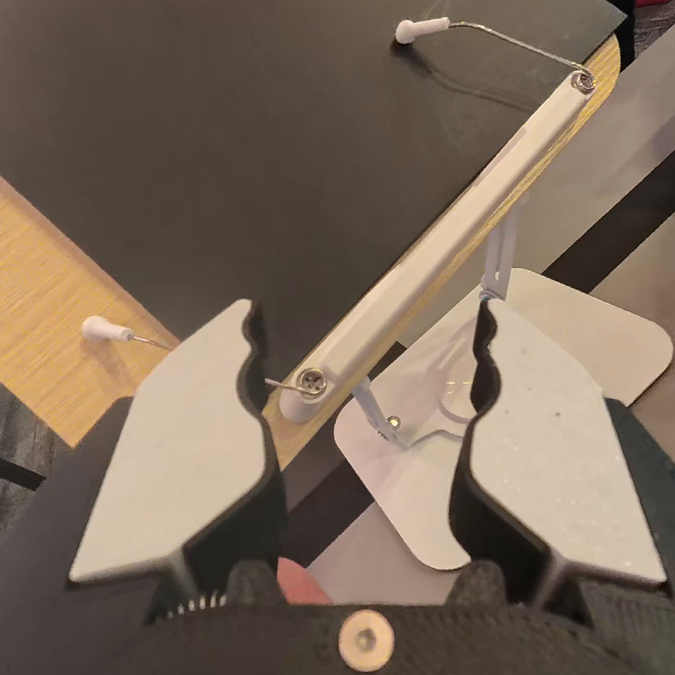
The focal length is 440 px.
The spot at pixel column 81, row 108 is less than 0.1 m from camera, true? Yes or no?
no
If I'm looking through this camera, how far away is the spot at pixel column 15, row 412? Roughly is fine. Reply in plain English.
The z-distance from the camera to the spot at pixel column 15, row 412 is 2.71 m.
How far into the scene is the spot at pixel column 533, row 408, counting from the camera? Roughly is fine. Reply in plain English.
The depth of the spot at pixel column 533, row 408 is 0.08 m.
